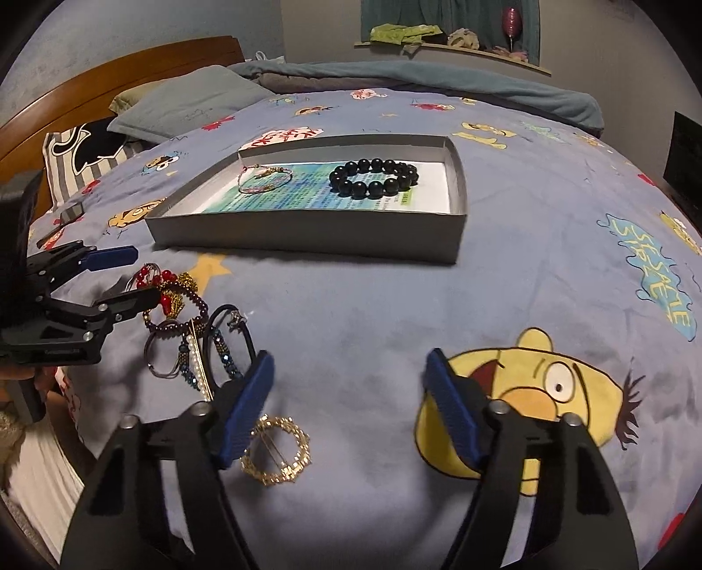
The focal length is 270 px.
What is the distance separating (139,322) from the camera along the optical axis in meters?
0.180

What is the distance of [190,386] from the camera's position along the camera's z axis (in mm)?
150

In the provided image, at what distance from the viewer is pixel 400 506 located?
9.4 centimetres

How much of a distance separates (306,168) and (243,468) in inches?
12.57

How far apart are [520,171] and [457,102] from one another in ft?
2.183

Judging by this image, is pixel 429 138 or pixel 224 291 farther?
pixel 429 138

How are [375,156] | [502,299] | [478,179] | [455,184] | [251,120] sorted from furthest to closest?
[251,120], [375,156], [478,179], [455,184], [502,299]

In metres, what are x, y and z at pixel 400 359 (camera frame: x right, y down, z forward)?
(0.027, 0.036, 0.130)

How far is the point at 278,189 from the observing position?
279 mm

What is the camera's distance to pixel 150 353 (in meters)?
0.167

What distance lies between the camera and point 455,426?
0.077m

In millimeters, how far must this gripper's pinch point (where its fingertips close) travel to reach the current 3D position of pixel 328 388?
19

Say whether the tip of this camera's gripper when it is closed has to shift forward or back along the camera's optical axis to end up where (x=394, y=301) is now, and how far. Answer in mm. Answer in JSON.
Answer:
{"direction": "forward", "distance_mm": 19}

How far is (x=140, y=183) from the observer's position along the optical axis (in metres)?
0.416

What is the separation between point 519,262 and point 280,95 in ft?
4.311

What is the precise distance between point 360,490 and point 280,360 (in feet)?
0.273

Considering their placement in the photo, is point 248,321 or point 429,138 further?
point 429,138

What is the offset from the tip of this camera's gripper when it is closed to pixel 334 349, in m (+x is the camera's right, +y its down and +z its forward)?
(-0.008, -0.004, 0.012)

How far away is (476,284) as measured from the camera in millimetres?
145

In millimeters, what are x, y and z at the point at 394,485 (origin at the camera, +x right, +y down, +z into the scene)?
(22, 93, 101)

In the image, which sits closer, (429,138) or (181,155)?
(429,138)

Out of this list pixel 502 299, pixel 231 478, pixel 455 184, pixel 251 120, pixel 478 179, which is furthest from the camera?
pixel 251 120

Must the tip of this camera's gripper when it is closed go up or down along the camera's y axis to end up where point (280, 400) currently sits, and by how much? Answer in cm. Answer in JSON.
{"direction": "down", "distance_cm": 2.5}

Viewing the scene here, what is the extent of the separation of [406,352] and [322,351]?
0.147 ft

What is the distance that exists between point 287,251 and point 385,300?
3.29 inches

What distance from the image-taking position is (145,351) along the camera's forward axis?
167 millimetres

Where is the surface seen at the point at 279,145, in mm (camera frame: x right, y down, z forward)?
(-92, -192, 321)
